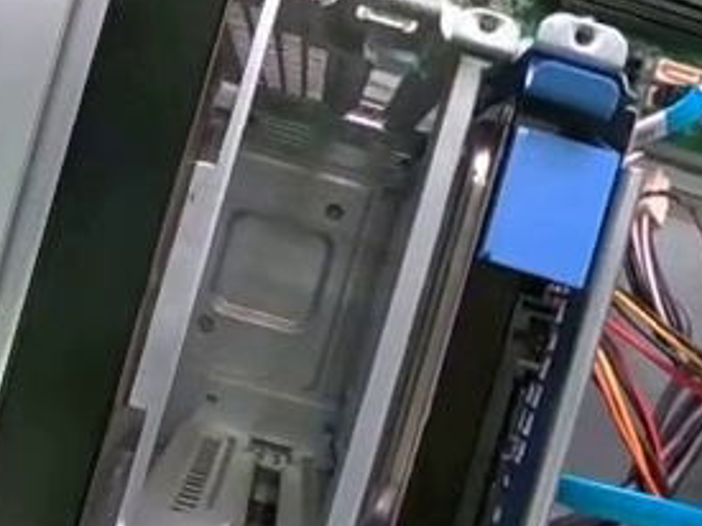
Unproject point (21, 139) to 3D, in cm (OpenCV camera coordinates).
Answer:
(-11.1, -4.2, 34.1)

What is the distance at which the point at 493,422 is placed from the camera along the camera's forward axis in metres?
0.19

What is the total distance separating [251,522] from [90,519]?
0.07 metres

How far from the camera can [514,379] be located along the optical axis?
195mm

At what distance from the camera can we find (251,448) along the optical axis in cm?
32.3

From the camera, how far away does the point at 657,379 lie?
0.30 metres

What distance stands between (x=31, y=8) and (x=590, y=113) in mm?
221

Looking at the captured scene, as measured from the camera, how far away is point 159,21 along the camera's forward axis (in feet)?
0.55

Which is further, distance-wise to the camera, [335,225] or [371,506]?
[335,225]

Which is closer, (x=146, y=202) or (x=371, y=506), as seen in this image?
(x=146, y=202)

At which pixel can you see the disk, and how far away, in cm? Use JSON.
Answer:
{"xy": [570, 200], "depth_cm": 19.1}

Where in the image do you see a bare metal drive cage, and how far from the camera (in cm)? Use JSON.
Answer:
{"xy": [274, 300], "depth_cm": 34.4}

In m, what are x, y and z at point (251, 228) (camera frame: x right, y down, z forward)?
(-0.034, -0.012, 0.343)

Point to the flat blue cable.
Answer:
(647,511)

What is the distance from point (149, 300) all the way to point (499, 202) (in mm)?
66

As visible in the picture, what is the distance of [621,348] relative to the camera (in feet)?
0.96

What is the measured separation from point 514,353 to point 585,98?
50 millimetres

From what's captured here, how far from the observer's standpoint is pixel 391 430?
7.78 inches

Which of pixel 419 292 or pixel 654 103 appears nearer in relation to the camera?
pixel 419 292

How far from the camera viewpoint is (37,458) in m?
0.17
